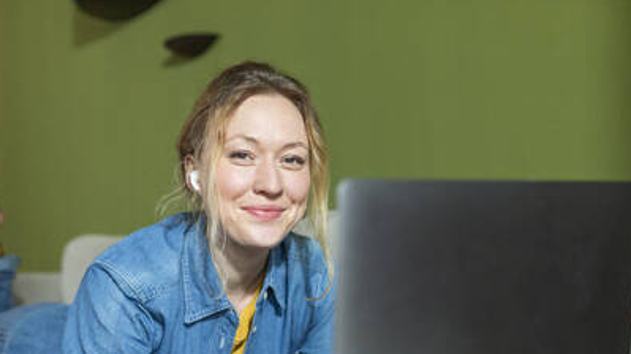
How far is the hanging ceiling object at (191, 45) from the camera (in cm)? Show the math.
Endpoints: (163, 43), (218, 40)
Actual span ~ 18.7 cm
Span in pixels = sqrt((218 - 163)**2 + (43 - 40)**2) = 55 px
Focal length ~ 760 px
Distance = focal length * actual span / span in pixels = 760 * 18.7 / 55 = 258.4 cm
